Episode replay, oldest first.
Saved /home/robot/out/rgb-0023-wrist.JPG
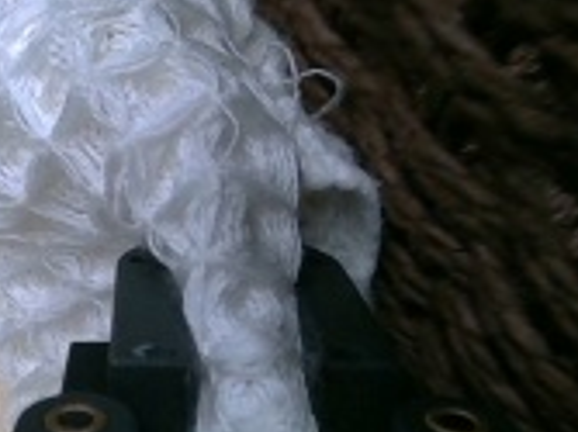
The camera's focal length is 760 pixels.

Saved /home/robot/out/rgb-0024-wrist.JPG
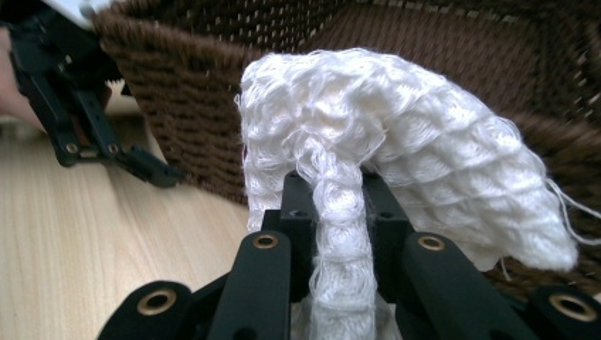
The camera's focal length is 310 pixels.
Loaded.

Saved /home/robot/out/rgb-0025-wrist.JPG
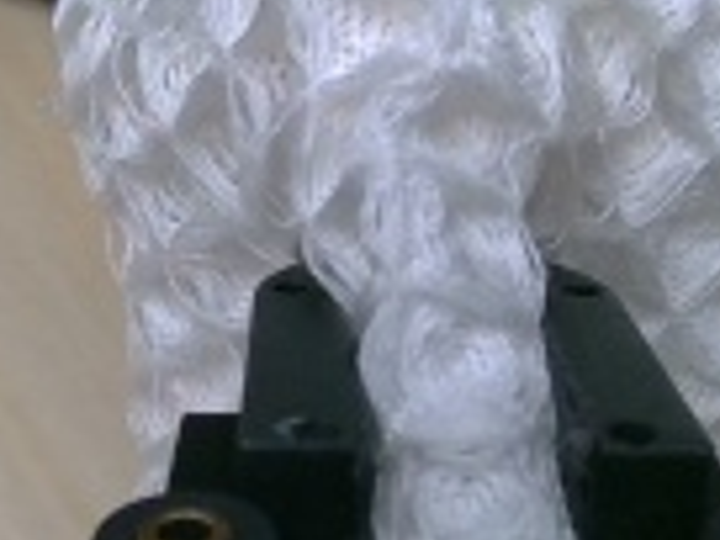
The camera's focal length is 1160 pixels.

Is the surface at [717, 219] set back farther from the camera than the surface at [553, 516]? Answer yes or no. yes
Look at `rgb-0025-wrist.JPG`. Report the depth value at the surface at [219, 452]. 85 millimetres
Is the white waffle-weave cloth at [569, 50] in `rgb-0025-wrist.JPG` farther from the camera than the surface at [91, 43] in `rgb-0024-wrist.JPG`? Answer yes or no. no
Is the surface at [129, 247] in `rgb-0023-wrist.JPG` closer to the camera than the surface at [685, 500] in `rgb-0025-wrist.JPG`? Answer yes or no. no
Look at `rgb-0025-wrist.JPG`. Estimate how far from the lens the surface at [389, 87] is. 94 millimetres
